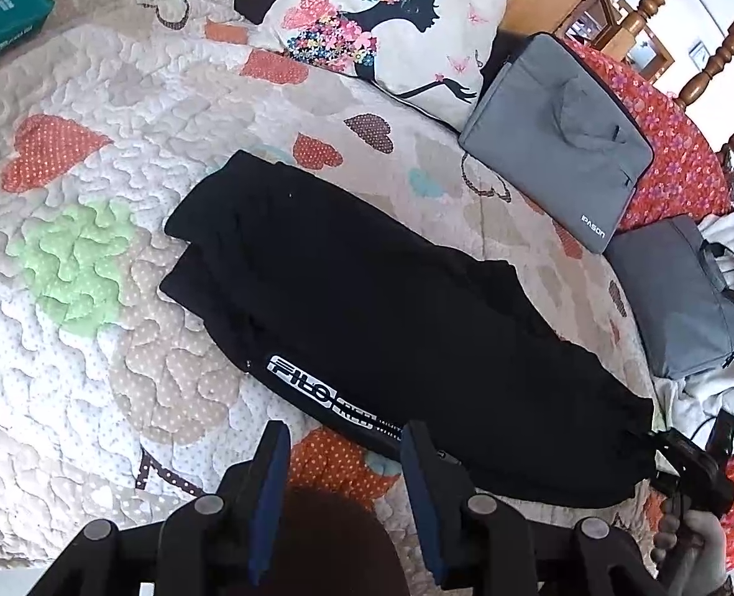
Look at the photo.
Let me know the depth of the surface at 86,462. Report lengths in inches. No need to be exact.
Around 6 inches.
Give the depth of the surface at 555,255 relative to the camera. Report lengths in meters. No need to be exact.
Around 0.55 meters.
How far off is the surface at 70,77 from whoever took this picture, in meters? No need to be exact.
Around 0.22 meters.
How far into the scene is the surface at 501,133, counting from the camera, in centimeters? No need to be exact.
Around 56 centimeters.
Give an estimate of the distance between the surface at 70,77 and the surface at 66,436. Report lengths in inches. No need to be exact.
Around 12 inches.
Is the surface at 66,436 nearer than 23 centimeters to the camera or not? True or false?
True.
